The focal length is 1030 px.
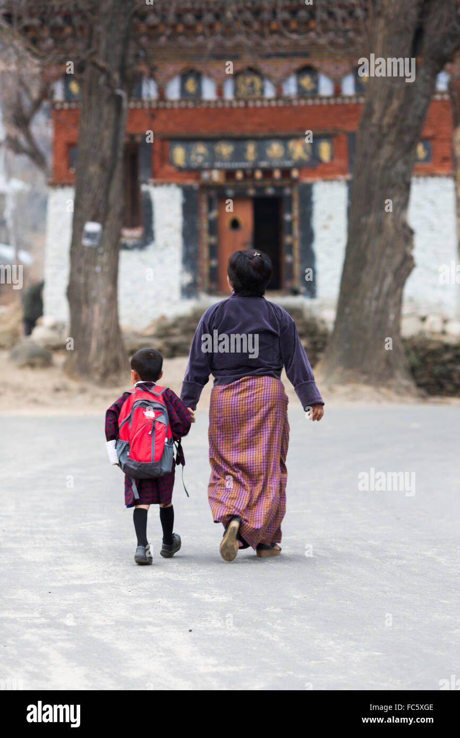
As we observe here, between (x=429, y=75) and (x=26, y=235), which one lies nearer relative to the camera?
(x=429, y=75)

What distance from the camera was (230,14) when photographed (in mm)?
19328

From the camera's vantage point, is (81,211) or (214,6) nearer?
(81,211)

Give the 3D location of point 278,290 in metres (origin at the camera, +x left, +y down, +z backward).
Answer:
(-1.10, -1.80, -23.72)

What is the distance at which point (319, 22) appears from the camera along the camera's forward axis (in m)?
20.8

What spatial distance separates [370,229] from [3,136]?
81.3ft

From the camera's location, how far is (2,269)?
40438 mm

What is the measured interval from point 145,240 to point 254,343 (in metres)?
17.4

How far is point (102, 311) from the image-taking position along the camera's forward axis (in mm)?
15969

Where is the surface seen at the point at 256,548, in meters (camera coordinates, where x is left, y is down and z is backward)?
(-0.15, 1.02, -5.87)

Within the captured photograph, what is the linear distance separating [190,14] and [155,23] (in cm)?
87

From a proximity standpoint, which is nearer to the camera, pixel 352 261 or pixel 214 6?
pixel 352 261

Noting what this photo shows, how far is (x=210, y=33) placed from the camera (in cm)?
2244

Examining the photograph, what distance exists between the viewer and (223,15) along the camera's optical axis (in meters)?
21.8

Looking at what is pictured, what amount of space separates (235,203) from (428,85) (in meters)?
8.57

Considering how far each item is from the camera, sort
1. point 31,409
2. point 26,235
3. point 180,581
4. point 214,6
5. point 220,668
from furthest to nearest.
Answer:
point 26,235 > point 214,6 > point 31,409 > point 180,581 > point 220,668

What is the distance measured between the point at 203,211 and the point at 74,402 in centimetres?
920

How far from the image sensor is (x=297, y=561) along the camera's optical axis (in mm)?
5770

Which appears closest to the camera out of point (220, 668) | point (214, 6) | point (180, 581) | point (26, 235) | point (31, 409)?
point (220, 668)

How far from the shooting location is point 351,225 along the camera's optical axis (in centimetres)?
1567

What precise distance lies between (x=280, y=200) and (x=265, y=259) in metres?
18.2

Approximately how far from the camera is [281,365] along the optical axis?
5.98 metres

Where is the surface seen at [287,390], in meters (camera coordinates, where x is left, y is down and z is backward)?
(-0.91, 0.34, -16.39)
